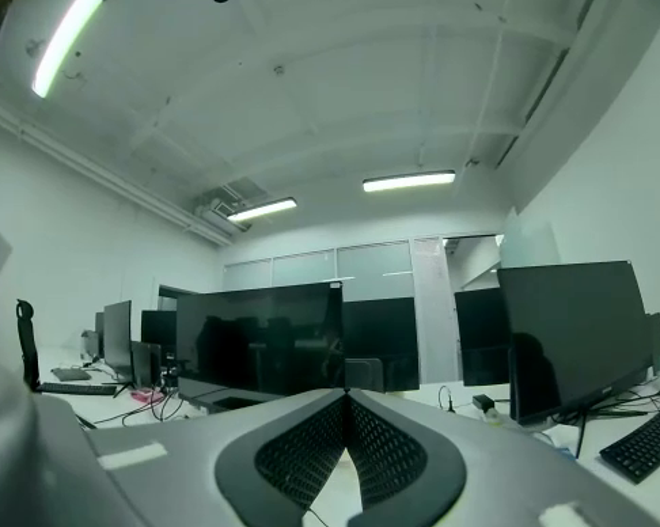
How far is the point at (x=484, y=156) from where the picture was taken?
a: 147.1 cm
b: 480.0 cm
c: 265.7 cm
c: 265.7 cm
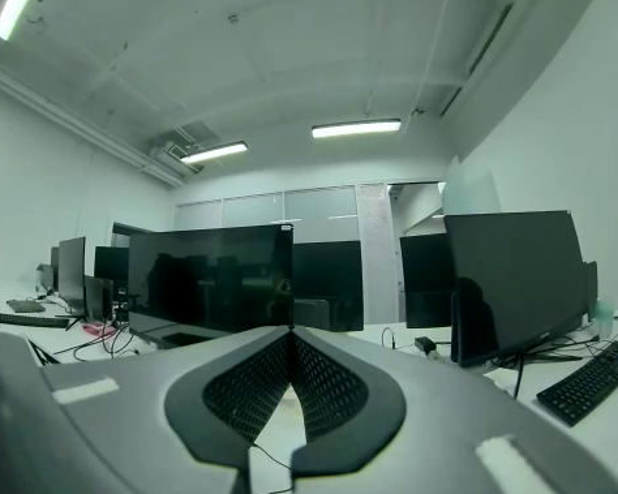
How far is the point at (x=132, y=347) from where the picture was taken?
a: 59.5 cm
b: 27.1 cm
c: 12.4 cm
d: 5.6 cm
a: 59.5 cm
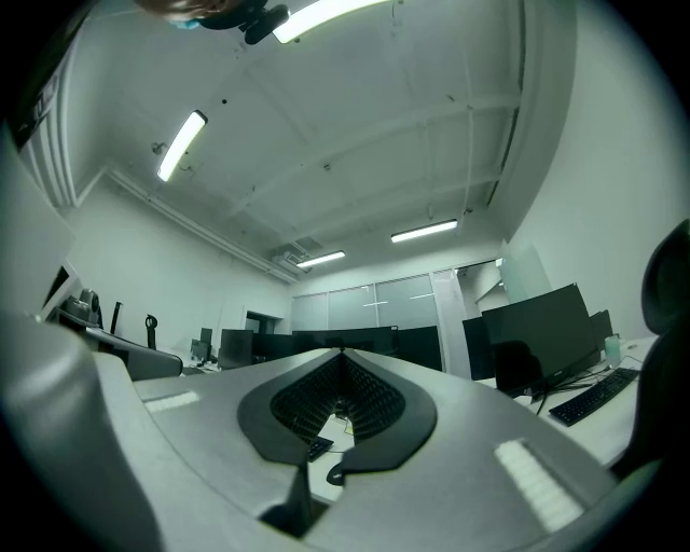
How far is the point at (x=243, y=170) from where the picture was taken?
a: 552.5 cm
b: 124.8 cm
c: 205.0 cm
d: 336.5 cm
c: 205.0 cm
